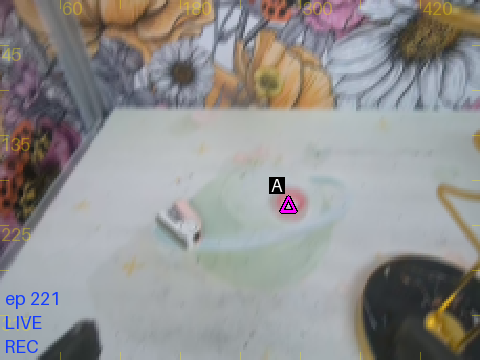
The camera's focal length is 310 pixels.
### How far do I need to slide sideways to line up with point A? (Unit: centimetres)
6.0 centimetres right.

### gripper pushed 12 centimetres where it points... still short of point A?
Yes.

